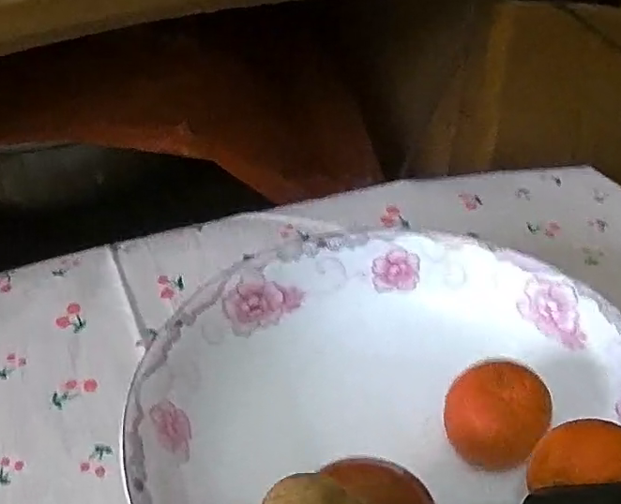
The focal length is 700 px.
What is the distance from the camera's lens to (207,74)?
0.391m

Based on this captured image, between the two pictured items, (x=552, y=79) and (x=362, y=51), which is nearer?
(x=552, y=79)

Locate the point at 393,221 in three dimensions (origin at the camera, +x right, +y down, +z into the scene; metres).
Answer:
(0.040, -0.015, 0.336)

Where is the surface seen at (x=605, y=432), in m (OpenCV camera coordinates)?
(0.070, 0.040, 0.149)

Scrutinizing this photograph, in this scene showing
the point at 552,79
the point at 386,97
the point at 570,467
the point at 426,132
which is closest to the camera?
the point at 570,467

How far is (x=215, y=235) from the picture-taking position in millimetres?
330

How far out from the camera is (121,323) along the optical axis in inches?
11.16

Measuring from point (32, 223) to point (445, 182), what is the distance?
9.24 inches

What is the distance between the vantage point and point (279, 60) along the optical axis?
0.500 metres

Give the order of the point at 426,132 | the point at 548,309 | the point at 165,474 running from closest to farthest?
1. the point at 165,474
2. the point at 548,309
3. the point at 426,132

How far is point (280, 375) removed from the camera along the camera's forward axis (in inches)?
9.67

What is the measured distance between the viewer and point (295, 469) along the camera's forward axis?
217 mm

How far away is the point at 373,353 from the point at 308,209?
0.108m

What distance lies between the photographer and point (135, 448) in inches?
7.62

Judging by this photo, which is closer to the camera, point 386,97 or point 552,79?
point 552,79

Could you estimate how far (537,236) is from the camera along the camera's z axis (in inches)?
13.17

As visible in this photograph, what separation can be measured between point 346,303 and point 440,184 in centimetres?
12.4

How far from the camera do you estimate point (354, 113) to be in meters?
0.489

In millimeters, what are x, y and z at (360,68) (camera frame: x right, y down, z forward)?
(40, -148, 547)

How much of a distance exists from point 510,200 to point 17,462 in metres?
0.270

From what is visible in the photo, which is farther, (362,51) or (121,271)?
(362,51)

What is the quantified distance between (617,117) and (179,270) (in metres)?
0.286

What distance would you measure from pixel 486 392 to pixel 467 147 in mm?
236
